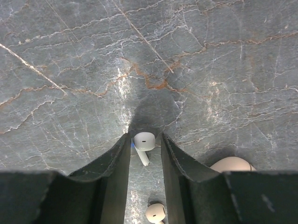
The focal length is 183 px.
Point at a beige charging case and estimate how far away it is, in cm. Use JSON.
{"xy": [233, 164], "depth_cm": 13.6}
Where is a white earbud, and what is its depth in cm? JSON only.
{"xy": [143, 142], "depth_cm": 14.7}
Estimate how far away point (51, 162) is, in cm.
17.3
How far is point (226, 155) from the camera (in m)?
0.151
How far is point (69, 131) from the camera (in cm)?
16.1
